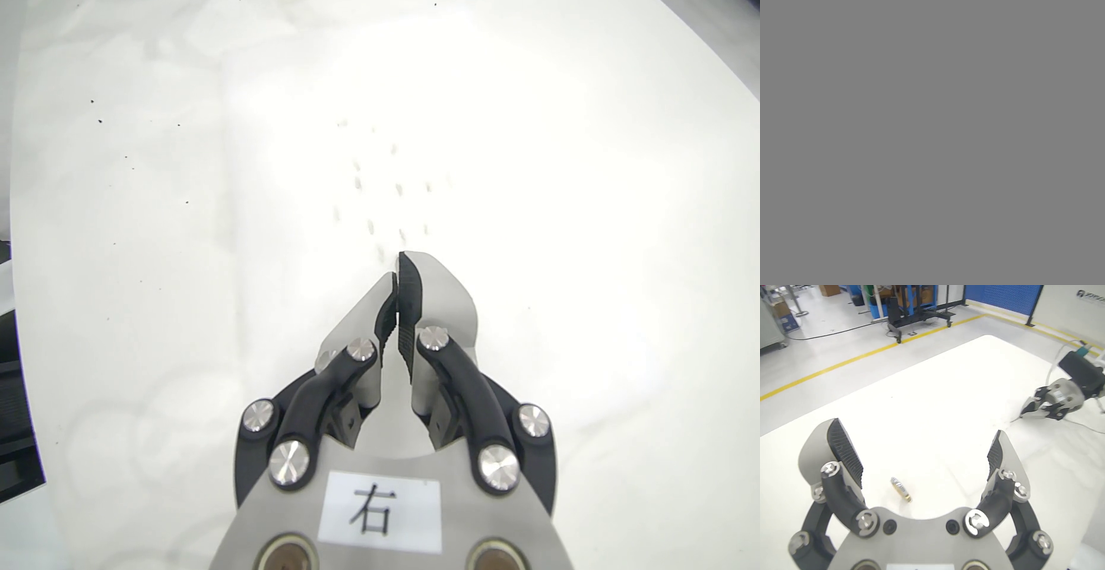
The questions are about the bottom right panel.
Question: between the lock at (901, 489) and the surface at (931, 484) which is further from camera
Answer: surface at (931, 484)

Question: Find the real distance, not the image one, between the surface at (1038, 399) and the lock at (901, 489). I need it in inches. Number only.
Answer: 14.2

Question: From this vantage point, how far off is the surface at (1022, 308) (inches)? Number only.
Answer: 99.3

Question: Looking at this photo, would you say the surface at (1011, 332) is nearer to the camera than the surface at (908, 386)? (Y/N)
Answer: N

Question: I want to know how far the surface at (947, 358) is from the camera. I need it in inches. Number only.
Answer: 21.7

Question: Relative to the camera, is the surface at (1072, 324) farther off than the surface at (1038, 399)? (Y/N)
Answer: Y

